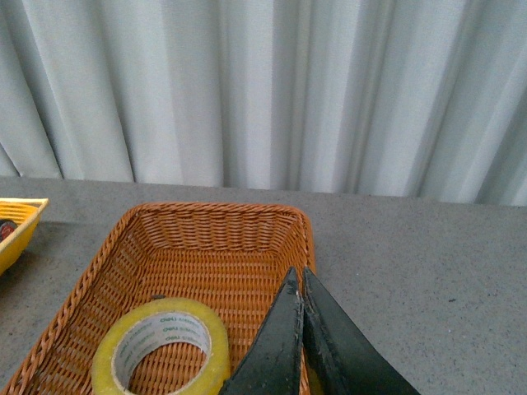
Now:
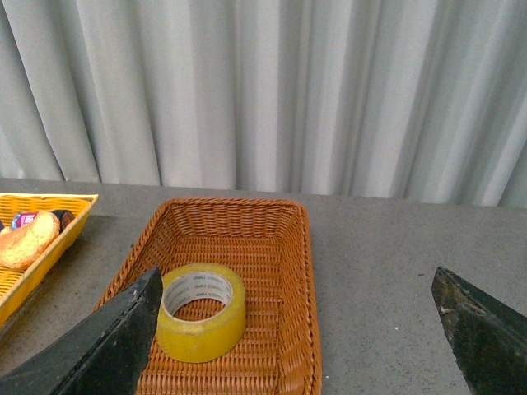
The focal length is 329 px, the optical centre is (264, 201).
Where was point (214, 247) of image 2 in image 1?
[193, 265]
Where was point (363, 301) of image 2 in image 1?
[383, 340]
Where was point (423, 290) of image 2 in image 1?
[457, 322]
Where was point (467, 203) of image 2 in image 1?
[493, 202]
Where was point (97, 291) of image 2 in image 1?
[39, 330]
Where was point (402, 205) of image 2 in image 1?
[419, 205]
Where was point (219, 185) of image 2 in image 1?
[203, 182]
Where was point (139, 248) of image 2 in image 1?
[91, 275]
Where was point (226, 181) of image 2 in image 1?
[212, 177]
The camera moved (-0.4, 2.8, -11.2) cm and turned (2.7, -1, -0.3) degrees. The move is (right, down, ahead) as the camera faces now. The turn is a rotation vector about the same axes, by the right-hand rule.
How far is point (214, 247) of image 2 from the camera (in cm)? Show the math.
Match in image 1: (193, 265)
Lens distortion: small
Without the rotation = (193, 265) rotated by (-2.7, 1, 0.3) degrees = (198, 281)
Parallax in y = 281 - 247 = 34 px
Pixels from centre = 281 - 201 = 80 px
Depth = (focal length × move down - pixels from centre × move ahead) / parallax = (329 × 2.8 - 80 × (-11.2)) / 34 = (921.2 - (-896)) / 34 = 1817.2 / 34 = 53.4 cm
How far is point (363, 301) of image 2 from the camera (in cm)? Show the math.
Match in image 1: (383, 340)
Lens distortion: small
Without the rotation = (383, 340) rotated by (-2.7, 1, 0.3) degrees = (391, 360)
Parallax in y = 360 - 301 = 59 px
Pixels from centre = 360 - 201 = 159 px
Depth = (focal length × move down - pixels from centre × move ahead) / parallax = (329 × 2.8 - 159 × (-11.2)) / 59 = (921.2 - (-1780.8)) / 59 = 2702 / 59 = 45.8 cm
